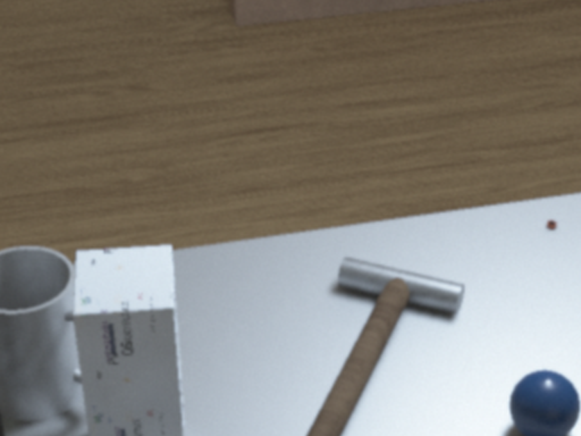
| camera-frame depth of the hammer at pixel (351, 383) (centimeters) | 109.6 |
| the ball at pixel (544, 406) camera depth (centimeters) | 103.9 |
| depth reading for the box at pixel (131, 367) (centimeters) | 96.6 |
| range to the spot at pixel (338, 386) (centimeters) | 109.2 |
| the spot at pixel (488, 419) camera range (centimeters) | 109.6 |
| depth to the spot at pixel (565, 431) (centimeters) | 104.9 |
